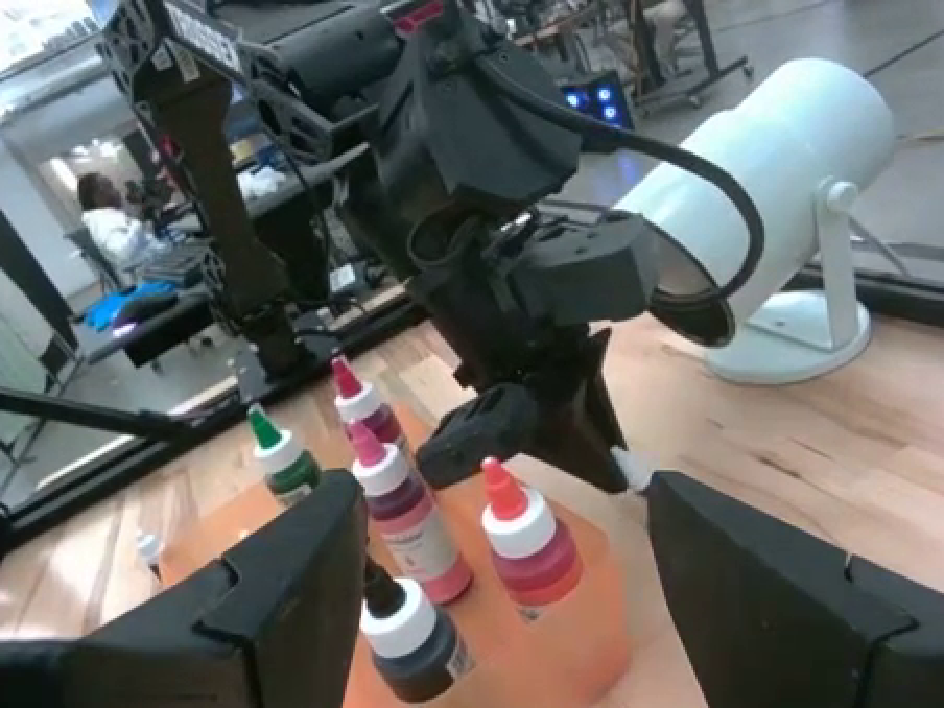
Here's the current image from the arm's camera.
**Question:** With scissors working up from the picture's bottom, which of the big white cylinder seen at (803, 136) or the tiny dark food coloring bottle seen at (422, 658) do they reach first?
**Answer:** The tiny dark food coloring bottle.

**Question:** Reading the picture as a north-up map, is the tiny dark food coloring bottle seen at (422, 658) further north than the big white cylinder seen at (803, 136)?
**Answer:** No.

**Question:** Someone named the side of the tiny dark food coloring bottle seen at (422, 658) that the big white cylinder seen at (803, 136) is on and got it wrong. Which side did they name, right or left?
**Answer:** Left.

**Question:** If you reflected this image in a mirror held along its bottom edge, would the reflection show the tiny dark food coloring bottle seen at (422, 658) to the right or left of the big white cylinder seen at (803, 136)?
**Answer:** Left.

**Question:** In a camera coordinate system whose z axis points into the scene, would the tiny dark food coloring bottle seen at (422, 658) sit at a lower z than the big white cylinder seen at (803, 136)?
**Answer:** Yes.

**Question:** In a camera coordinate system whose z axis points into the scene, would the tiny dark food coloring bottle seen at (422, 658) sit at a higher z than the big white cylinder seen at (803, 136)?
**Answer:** No.

